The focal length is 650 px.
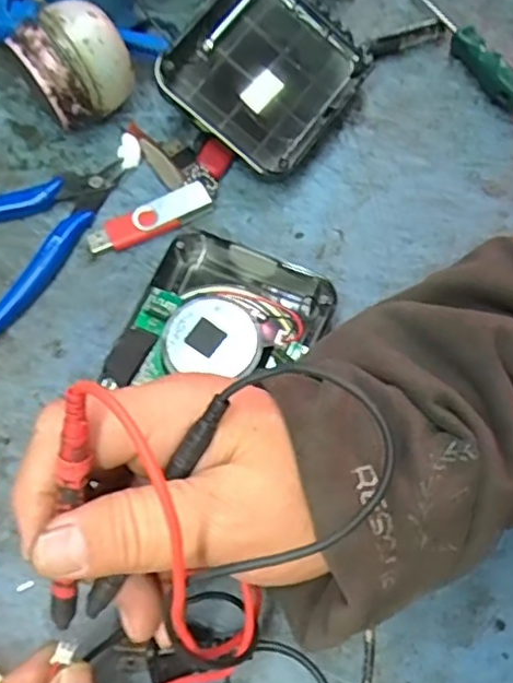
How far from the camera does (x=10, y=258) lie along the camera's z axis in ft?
1.24

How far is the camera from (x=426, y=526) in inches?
8.67

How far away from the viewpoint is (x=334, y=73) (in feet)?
1.31

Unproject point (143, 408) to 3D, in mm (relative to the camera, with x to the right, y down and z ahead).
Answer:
(-37, 22, 216)

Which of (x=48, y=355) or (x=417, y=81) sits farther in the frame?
(x=417, y=81)

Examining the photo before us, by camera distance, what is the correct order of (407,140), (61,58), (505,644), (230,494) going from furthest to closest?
(407,140)
(61,58)
(505,644)
(230,494)

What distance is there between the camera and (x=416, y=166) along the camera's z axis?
392 mm

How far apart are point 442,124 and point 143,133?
18.6 cm

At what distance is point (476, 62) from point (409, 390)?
0.28m

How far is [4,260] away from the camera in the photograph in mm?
379

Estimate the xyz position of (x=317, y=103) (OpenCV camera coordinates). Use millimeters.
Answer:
(38, -146, 397)

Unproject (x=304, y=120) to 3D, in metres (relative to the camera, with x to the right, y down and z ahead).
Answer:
(0.029, -0.135, 0.397)

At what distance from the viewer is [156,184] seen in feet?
1.29

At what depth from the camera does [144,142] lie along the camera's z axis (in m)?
0.39

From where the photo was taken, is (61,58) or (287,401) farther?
(61,58)

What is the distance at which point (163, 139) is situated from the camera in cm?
40.5

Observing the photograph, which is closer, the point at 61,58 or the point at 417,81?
the point at 61,58

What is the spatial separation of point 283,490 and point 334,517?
0.02 meters

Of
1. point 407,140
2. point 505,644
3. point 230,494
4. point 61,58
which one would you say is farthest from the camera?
point 407,140

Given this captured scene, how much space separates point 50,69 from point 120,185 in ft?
0.23

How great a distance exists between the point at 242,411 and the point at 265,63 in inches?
10.22

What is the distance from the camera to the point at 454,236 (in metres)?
0.38
